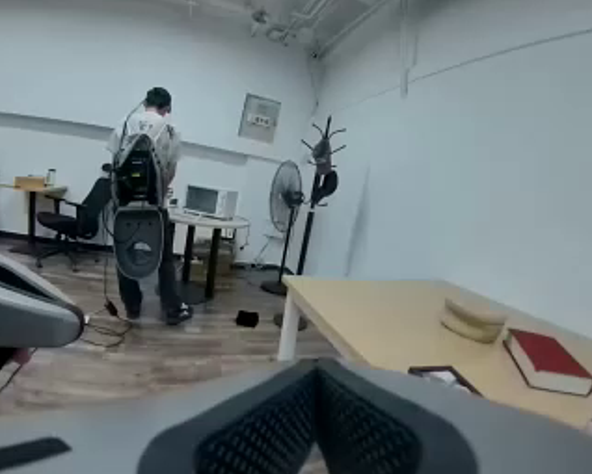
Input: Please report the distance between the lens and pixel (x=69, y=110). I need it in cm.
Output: 247 centimeters.
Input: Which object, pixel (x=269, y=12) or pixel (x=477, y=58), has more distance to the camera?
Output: Pixel (x=269, y=12).
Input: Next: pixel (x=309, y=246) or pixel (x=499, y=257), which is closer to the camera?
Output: Pixel (x=499, y=257).
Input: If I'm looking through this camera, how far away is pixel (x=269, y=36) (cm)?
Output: 295 centimeters.
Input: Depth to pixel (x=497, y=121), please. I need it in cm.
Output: 122 centimeters.
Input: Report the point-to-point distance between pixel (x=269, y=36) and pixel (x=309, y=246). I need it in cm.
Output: 259 centimeters.
